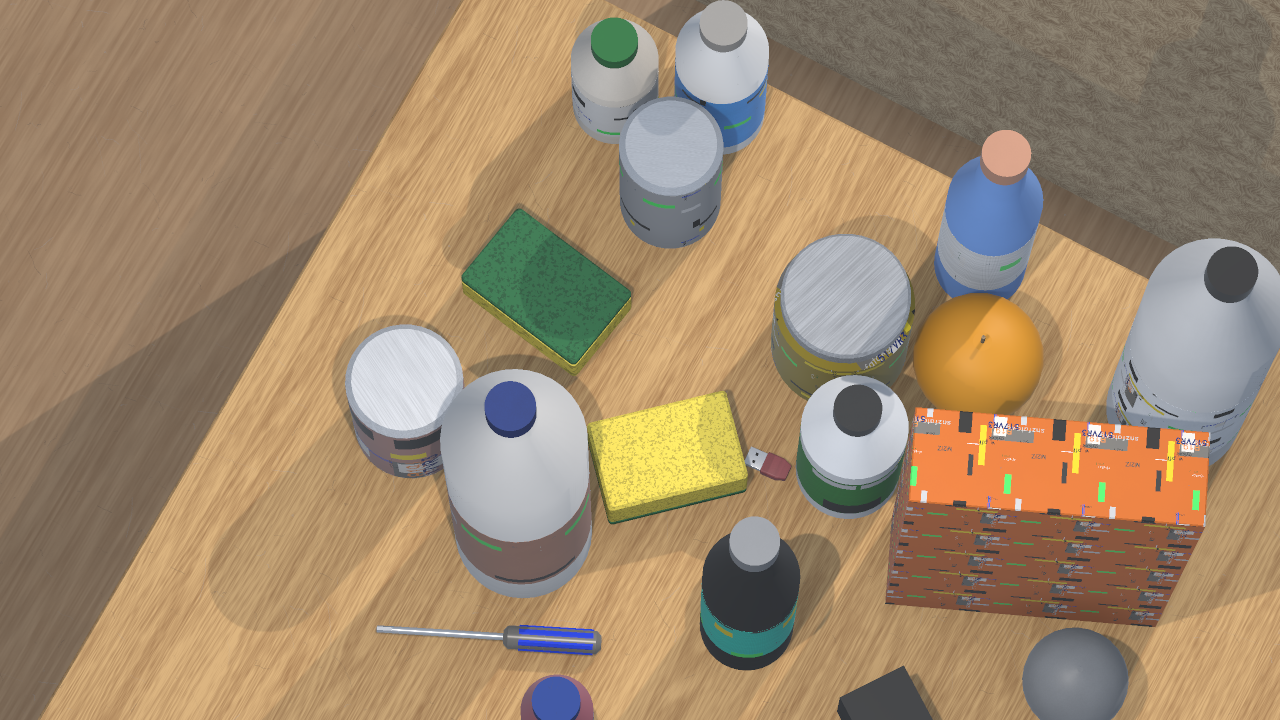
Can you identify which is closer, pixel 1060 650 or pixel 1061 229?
pixel 1060 650

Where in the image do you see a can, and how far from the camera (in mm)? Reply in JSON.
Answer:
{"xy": [670, 172], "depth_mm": 2917}

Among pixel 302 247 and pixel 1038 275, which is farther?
pixel 302 247

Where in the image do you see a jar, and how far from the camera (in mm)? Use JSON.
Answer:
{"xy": [841, 314], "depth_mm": 2899}

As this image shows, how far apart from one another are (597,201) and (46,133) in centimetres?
106.0

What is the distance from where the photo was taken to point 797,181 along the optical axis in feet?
9.99

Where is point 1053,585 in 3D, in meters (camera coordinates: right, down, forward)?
(0.257, 0.140, 2.875)

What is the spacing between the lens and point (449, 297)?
9.917 ft

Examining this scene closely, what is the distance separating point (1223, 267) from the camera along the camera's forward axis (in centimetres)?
270.3

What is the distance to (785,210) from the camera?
3.04 meters

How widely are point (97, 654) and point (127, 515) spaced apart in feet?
3.07

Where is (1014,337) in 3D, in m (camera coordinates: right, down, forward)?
(0.238, -0.014, 2.939)

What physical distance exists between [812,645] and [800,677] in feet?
0.07

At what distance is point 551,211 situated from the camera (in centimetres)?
303.8

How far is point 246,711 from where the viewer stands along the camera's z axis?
2.95 meters

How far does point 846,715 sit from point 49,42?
1.36 metres

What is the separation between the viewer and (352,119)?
3983 millimetres

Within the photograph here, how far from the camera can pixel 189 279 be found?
3.94 m

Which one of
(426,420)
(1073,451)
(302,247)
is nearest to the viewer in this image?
(1073,451)
